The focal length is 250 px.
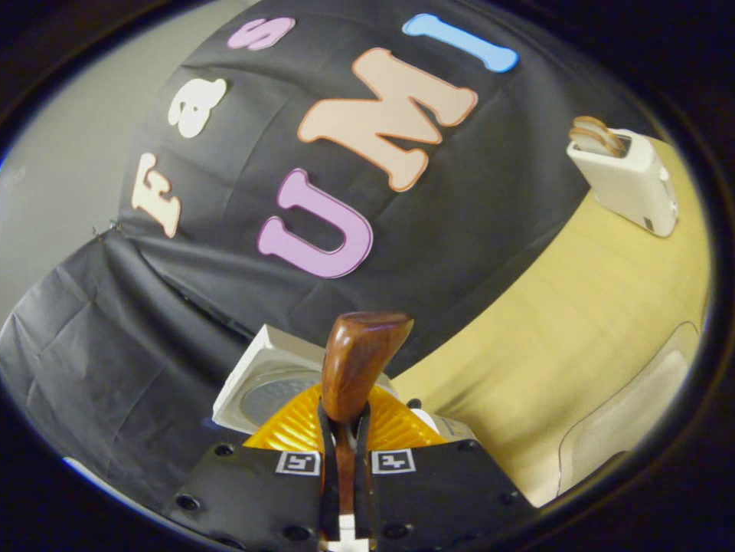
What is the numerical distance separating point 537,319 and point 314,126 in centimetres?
66.6

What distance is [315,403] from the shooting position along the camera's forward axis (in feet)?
0.338

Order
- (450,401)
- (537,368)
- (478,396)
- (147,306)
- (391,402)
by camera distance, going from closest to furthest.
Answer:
(391,402) < (537,368) < (478,396) < (450,401) < (147,306)

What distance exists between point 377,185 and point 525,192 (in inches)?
14.83

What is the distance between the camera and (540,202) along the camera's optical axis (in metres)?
0.492

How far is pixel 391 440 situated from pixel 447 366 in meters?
0.502

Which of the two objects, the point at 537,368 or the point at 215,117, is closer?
the point at 537,368

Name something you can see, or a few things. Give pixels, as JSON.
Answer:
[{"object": "spoon handle", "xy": [344, 452]}]

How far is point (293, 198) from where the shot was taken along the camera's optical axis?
573 millimetres

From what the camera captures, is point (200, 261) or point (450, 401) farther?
point (200, 261)

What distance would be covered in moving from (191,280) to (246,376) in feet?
2.264

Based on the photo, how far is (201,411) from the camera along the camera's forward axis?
0.531 metres

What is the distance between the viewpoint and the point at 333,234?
0.611 meters

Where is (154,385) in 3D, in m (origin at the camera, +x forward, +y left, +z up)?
(0.483, 0.669, -0.397)

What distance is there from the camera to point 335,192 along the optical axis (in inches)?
21.80

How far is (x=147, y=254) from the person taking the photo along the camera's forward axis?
0.681m

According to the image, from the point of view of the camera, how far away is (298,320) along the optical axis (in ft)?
2.371

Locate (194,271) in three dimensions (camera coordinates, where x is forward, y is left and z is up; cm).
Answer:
(70.4, 59.6, 2.4)
